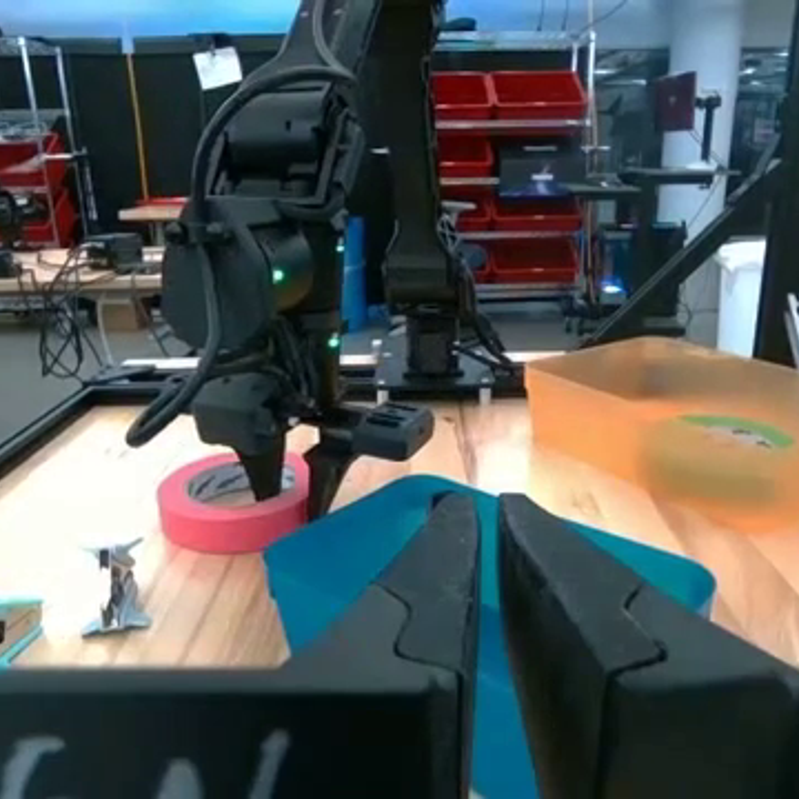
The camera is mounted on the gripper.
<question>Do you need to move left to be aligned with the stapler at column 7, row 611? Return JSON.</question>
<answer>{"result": true}</answer>
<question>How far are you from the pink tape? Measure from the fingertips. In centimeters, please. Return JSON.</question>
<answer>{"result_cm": 39.7}</answer>
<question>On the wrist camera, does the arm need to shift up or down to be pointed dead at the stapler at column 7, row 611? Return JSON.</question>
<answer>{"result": "down"}</answer>
